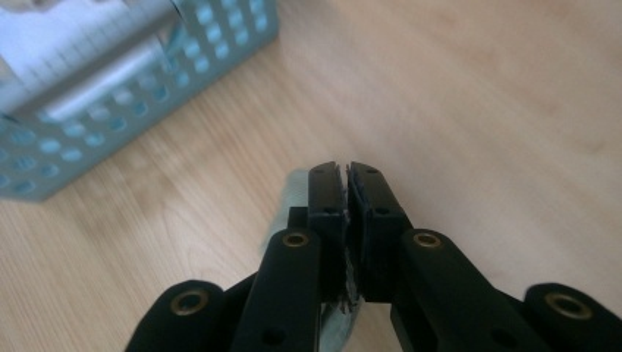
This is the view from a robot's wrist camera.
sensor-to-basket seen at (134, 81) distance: 165 mm.
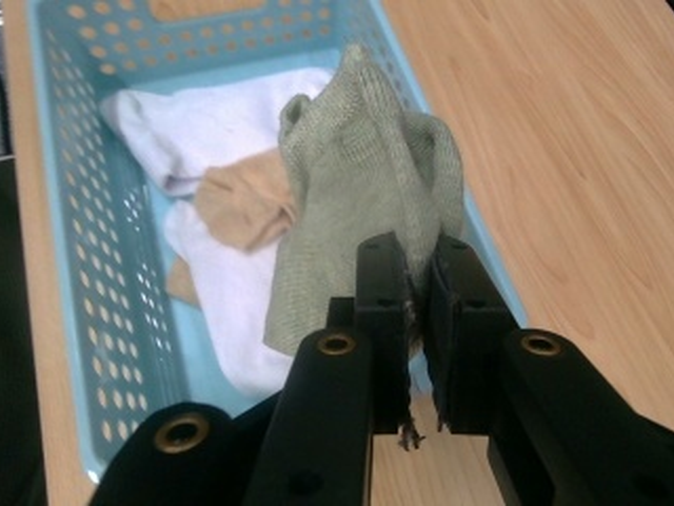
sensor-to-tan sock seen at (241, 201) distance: 312 mm.
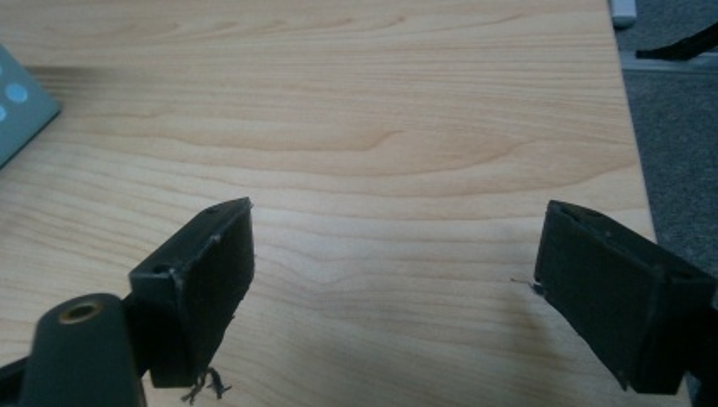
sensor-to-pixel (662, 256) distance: 66 mm.
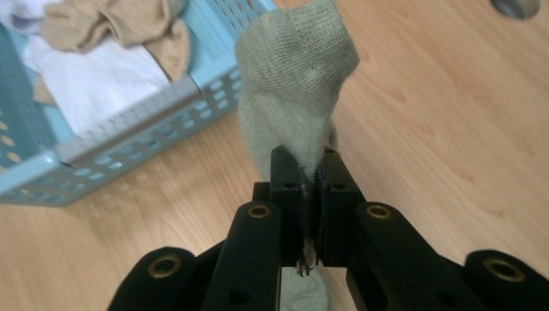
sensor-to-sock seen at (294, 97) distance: 93 mm.
